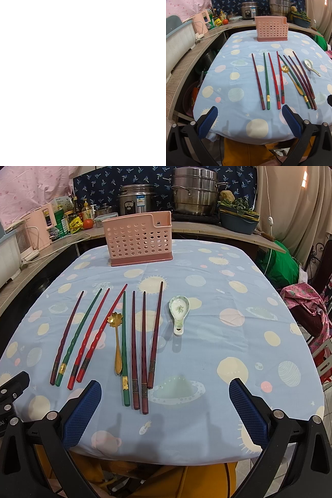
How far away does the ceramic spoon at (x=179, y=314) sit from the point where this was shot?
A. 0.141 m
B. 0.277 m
B.
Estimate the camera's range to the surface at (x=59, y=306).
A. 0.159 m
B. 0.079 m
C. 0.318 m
C.
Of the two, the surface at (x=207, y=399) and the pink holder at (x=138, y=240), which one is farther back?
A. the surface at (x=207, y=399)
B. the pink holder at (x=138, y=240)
B.
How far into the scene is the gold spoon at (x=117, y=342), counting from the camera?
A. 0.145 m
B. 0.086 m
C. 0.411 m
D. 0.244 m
D.
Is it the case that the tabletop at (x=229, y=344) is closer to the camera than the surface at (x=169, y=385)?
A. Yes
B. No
B.
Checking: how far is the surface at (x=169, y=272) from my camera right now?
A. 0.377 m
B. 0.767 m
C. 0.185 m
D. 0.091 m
A.
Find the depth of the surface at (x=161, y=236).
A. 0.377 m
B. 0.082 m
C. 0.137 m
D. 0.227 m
A.
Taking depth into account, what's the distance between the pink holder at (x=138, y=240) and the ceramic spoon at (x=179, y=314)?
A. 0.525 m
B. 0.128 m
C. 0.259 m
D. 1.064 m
C.
